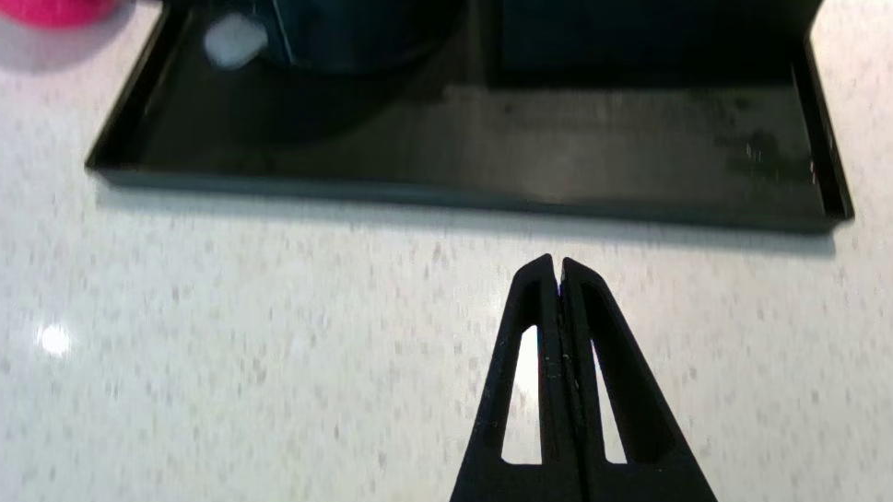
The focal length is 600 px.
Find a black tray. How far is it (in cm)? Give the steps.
Position in the image: (683, 151)
Opposite edges: (124, 89), (832, 137)
Apparent span = sqrt((832 - 124)^2 + (137 - 89)^2) = 710 px
Actual span ≈ 35.4 cm
Distance from the camera = focal length * actual span / apparent span = 600 * 35.4 / 710 = 29.9 cm
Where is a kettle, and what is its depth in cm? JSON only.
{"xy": [351, 22], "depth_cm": 29.7}
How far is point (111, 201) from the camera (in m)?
0.288
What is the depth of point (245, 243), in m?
0.281
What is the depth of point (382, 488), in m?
0.234
